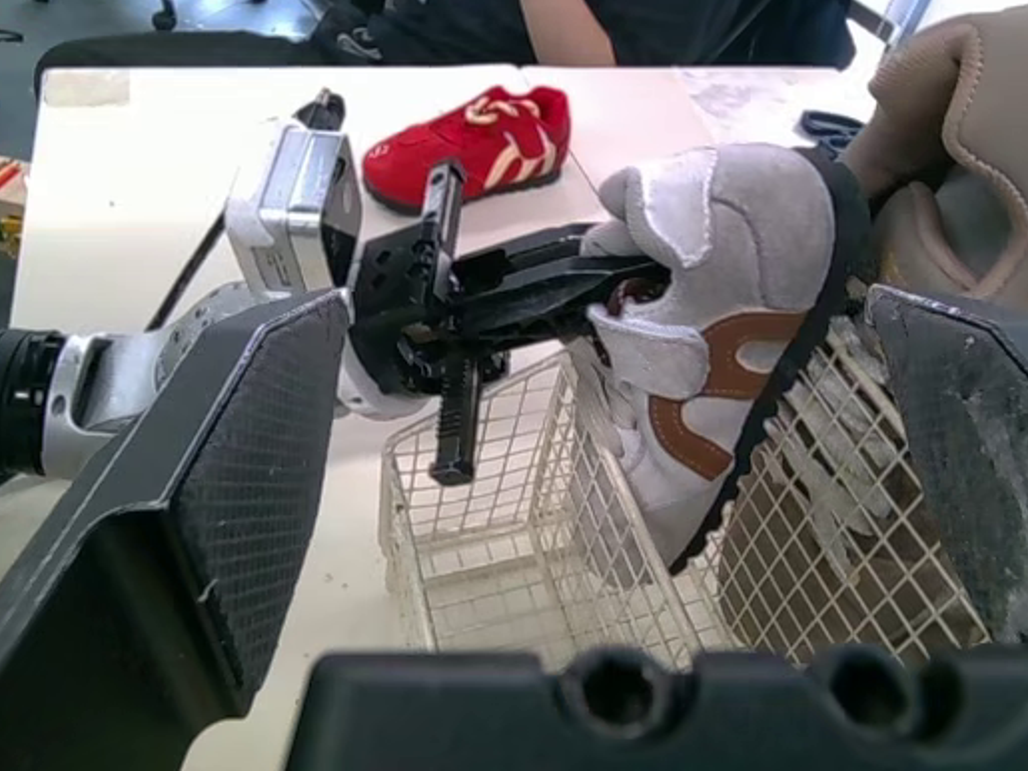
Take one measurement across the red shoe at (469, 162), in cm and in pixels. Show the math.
Physical size ≈ 6.9 cm
Edge pixels: (458, 109), (478, 199)
Size in the image = √((478 − 458)² + (199 − 109)²) = 92 px
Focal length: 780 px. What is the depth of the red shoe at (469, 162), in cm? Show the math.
Depth = focal length × physical size ÷ size in the image = 780 × 6.9 ÷ 92 = 58.5 cm
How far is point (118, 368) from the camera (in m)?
0.302
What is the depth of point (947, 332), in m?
0.085
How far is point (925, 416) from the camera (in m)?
0.090
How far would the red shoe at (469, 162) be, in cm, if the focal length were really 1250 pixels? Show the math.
Depth = focal length × physical size ÷ size in the image = 1250 × 6.9 ÷ 92 = 93.8 cm
